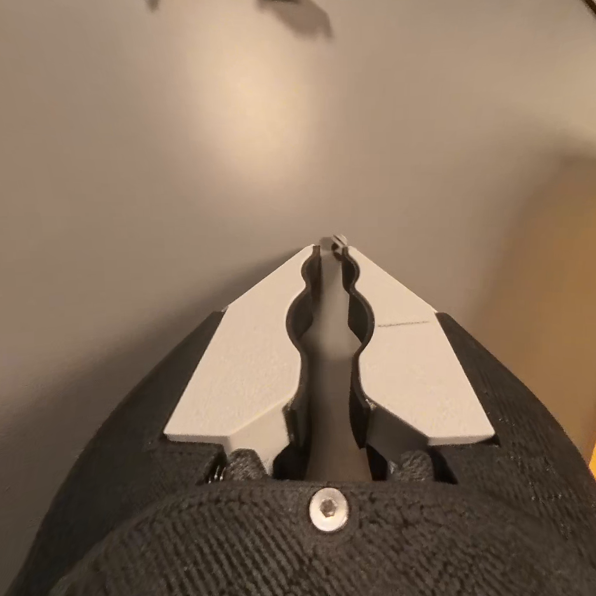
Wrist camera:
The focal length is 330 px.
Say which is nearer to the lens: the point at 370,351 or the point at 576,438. The point at 370,351
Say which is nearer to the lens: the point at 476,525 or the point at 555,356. The point at 476,525
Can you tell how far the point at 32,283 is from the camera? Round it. 15 cm
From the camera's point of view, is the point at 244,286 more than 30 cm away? No
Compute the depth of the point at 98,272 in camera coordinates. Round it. 15 cm
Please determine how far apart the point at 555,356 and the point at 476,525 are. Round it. 13 cm
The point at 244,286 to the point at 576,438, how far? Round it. 16 cm
